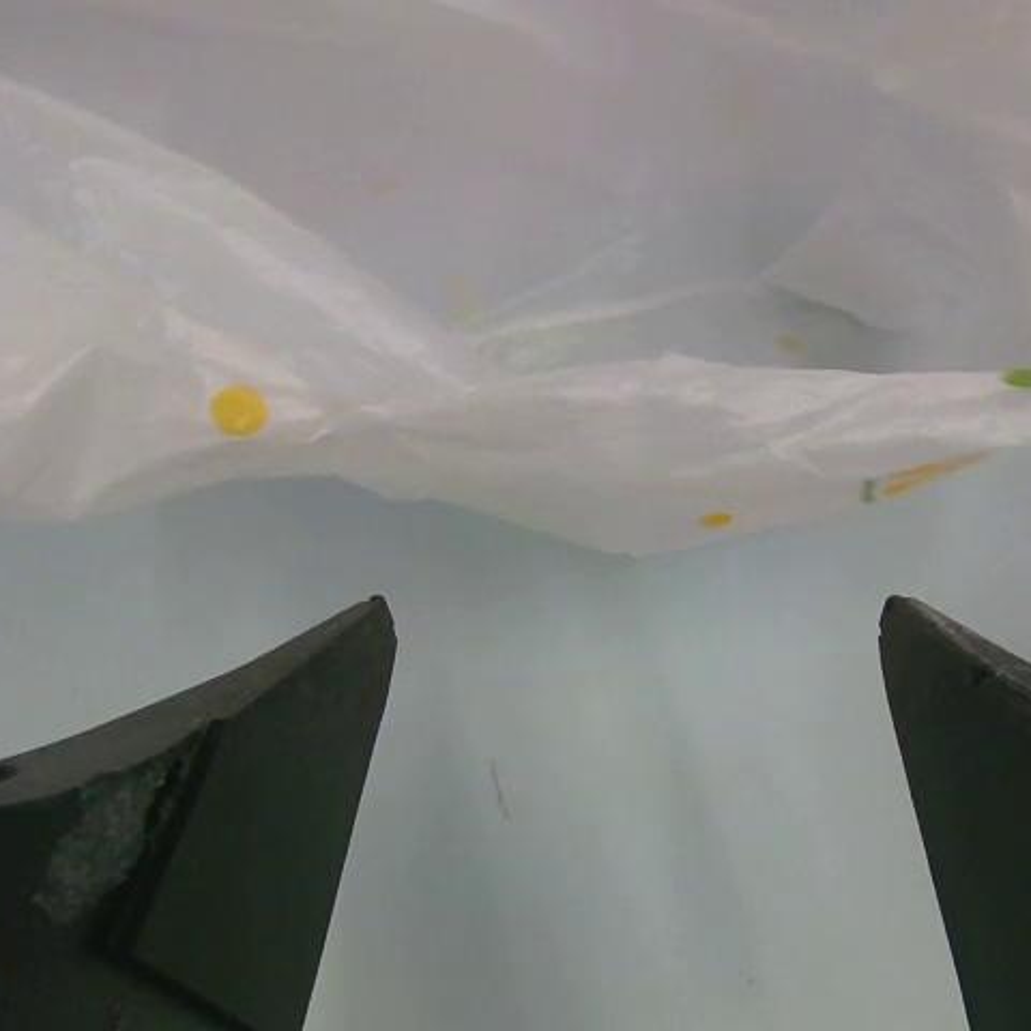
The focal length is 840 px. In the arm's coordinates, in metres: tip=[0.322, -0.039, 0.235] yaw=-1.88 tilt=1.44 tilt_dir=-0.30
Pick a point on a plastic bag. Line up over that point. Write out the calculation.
Plastic bag: pixel (639, 278)
Where the gripper would land: (661, 857)
Offset right in the picture: about -0.008 m
Offset up in the picture: about 0.317 m
Picture right, in the arm's axes = (cos(yaw), sin(yaw)) = (cos(-1.88), sin(-1.88)) = (-0.304, -0.953)
Picture up, in the arm's axes = (-sin(yaw), cos(yaw)) = (0.953, -0.304)
Move = offset right * picture right + offset up * picture up = -0.008 * (-0.304, -0.953) + 0.317 * (0.953, -0.304) = (0.305, -0.089) m
Goal = tip + move = (0.322, -0.039) + (0.305, -0.089) = (0.627, -0.128) m
Distance to move = sqrt(0.305^2 + (-0.089)^2) = 0.318 m
Lined up to begin with (within 0.02 m)? 0.318 >= 0.02, so no
